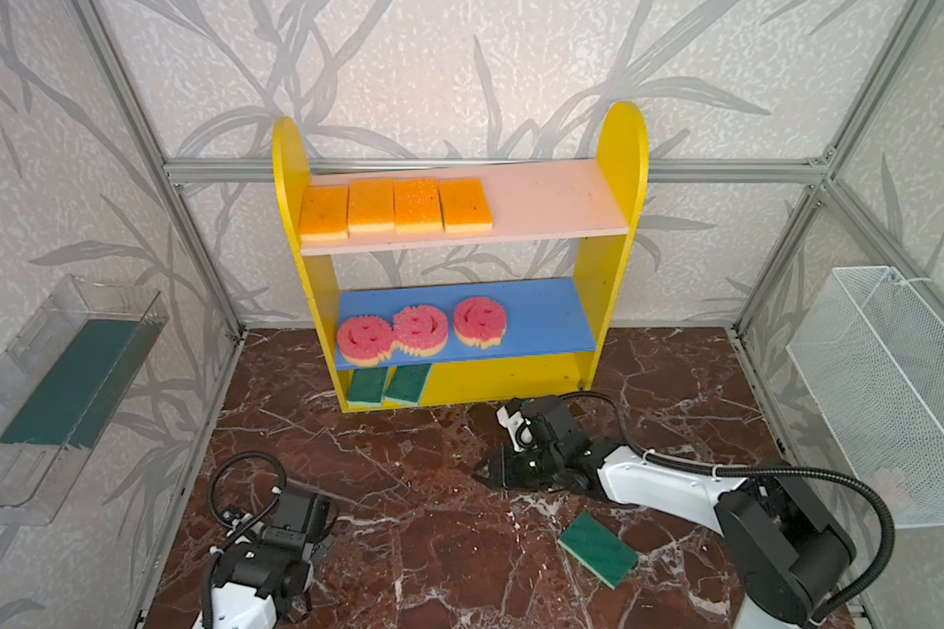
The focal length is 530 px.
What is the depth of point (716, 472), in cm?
53.8
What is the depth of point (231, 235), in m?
1.088
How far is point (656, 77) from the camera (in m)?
0.872
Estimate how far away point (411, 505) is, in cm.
95.7
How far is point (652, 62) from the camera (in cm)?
85.1
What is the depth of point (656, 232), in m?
1.100
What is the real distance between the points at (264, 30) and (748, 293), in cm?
108.0
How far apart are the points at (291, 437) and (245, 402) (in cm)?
13.7
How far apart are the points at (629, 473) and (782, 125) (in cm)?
72.1
